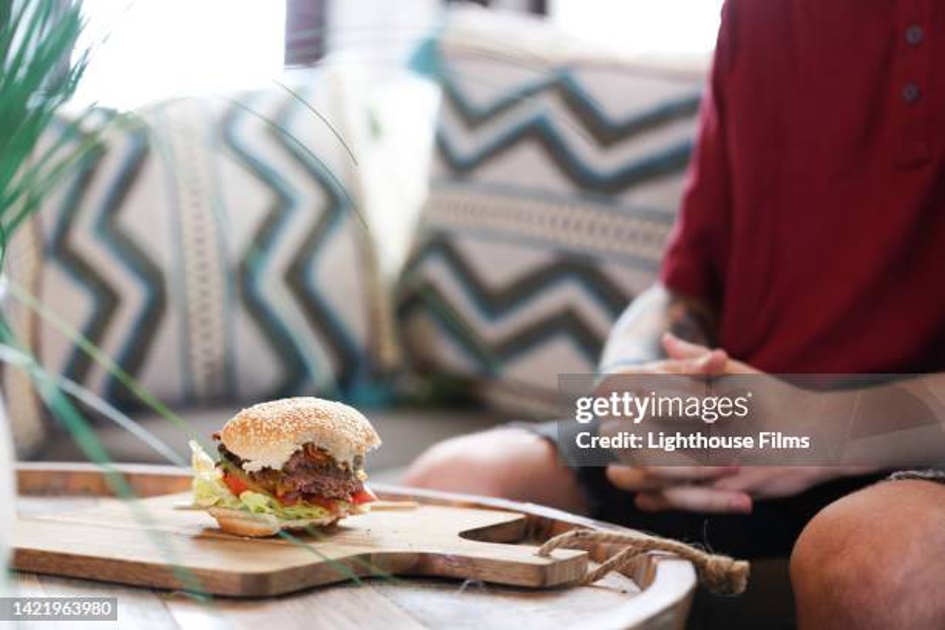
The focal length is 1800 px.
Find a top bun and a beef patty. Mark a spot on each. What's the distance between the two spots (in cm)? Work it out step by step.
Top bun: pixel (295, 431), depth: about 115.4 cm
Beef patty: pixel (304, 474), depth: about 116.0 cm
Difference in the image plane: about 2.9 cm
Depth difference = 116.0 - 115.4 = 0.6 cm
Total distance = sqrt(difference in the image plane^2 + depth difference^2) = sqrt(2.9^2 + 0.6^2) = 3.0 cm
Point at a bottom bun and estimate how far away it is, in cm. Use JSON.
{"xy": [261, 522], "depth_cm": 114.7}
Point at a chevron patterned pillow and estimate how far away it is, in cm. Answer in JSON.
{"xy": [539, 203], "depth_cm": 216.4}
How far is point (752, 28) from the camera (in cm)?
175.3
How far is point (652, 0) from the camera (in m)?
2.97
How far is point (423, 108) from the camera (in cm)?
244.3
